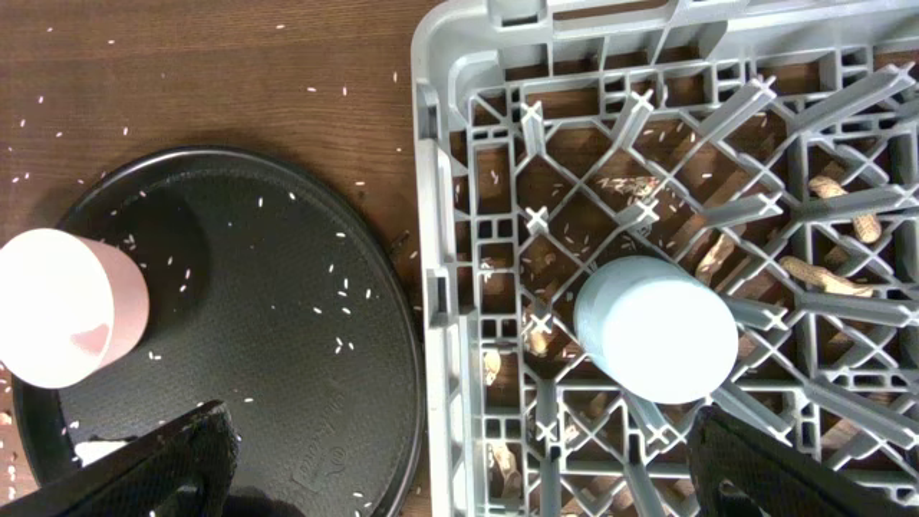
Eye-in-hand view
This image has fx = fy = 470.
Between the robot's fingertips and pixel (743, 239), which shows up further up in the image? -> Pixel (743, 239).
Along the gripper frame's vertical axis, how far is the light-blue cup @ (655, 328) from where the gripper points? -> 0.042 m down.
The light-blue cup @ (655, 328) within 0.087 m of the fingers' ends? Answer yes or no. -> No.
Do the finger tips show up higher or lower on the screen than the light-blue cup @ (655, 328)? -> Lower.
